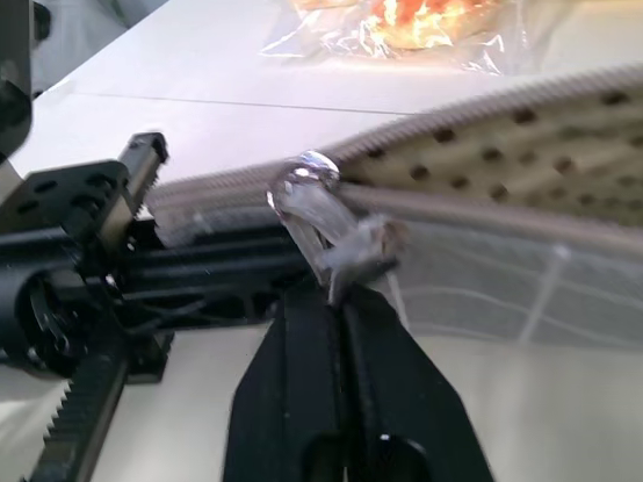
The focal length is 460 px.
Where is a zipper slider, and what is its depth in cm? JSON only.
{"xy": [347, 250], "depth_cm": 8.2}
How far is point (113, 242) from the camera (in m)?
0.119
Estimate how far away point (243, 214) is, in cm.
11.4
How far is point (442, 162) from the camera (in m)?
0.095
